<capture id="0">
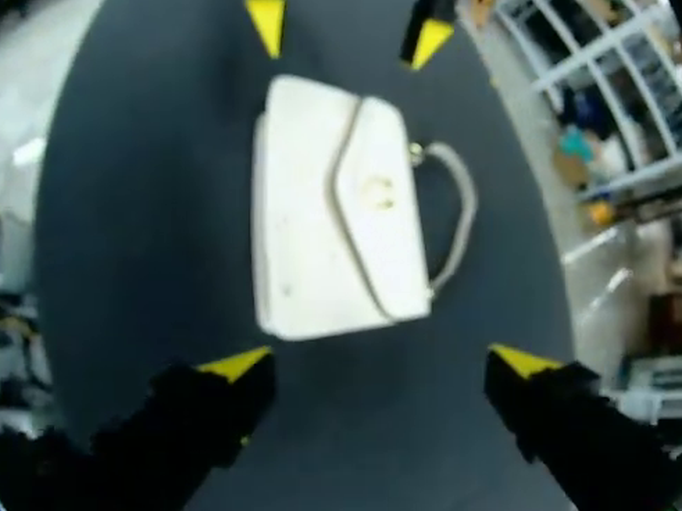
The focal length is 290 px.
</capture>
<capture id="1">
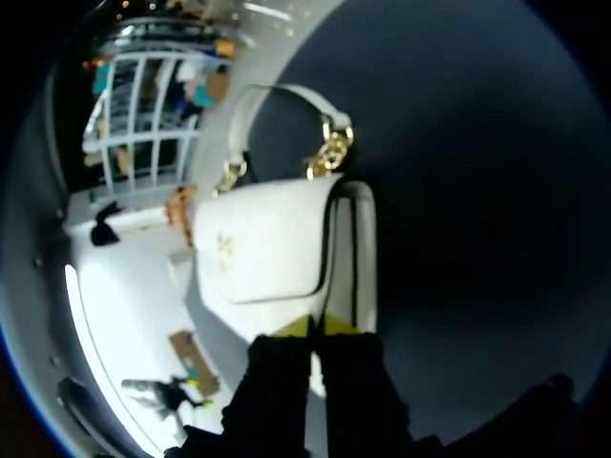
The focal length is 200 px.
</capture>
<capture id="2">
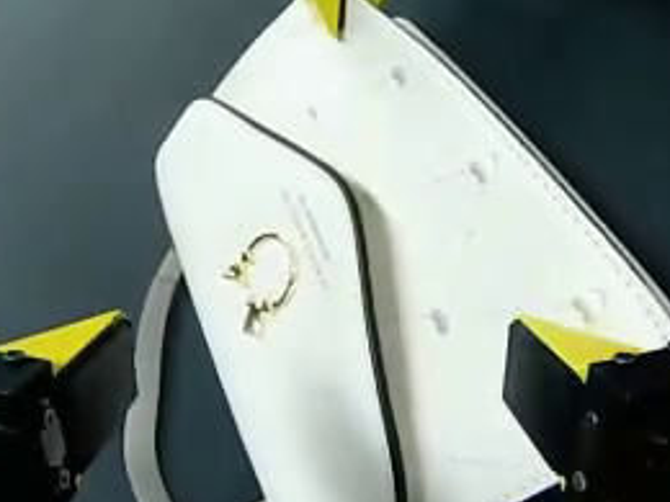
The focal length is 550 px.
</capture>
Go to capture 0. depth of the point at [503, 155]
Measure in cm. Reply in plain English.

39.7 cm or so.

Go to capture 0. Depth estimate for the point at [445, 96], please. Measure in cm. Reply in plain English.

Looks like 37.1 cm.

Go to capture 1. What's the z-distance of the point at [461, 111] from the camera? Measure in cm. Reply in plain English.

About 7.3 cm from the camera.

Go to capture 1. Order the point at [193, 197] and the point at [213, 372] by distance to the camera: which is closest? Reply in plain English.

The nearer one is the point at [213, 372].

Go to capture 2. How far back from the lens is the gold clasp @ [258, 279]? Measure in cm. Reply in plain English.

It's about 18.3 cm away.

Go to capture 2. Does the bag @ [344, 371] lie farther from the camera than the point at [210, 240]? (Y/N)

N.

